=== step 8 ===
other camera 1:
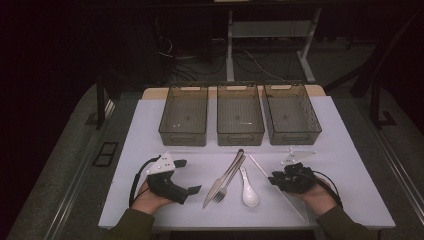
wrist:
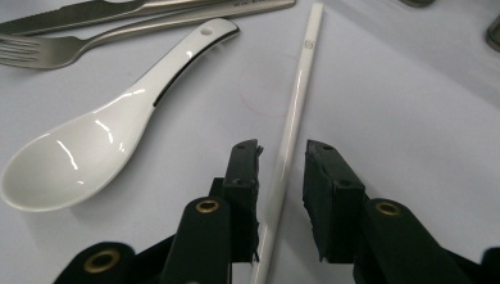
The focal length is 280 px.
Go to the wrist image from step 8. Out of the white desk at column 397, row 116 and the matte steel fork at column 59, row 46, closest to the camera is the white desk.
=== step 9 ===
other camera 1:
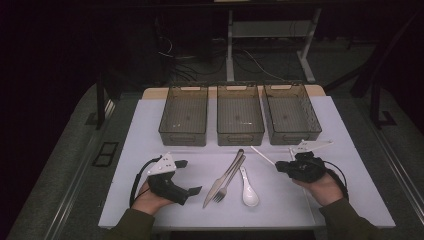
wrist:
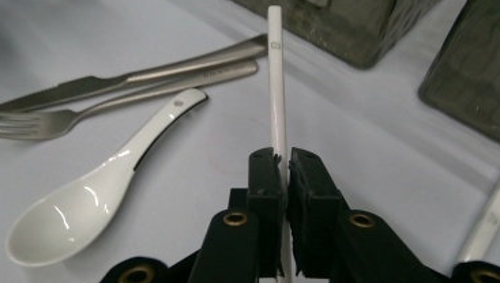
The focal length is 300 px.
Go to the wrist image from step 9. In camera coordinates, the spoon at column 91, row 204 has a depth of 165 mm.
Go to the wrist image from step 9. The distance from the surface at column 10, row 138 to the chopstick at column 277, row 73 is 202 mm.
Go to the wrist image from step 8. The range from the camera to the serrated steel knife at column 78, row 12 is 178 mm.
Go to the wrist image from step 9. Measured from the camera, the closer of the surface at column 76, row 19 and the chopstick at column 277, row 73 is the chopstick at column 277, row 73.
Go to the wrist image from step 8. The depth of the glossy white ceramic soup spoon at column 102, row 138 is 134 mm.
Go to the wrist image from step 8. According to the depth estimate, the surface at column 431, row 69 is 140 mm from the camera.
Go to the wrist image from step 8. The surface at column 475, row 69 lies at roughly 138 mm from the camera.
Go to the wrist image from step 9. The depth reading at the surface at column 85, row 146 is 195 mm.
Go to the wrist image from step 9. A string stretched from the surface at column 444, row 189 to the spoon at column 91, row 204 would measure 190 mm.
